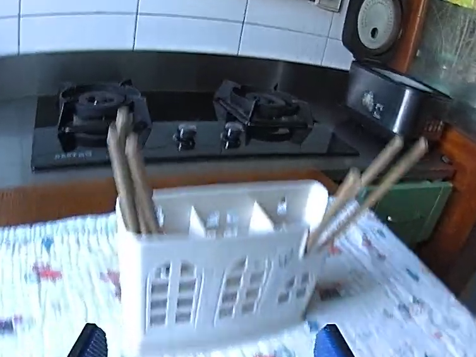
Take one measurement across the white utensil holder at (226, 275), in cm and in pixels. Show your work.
Physical span ≈ 15.4 cm
Edges: (220, 185), (230, 344)
Apparent span = sqrt((230 - 220)^2 + (344 - 185)^2) = 159 px
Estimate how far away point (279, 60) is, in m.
1.169
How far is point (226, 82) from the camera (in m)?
1.019
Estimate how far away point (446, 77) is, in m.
1.060
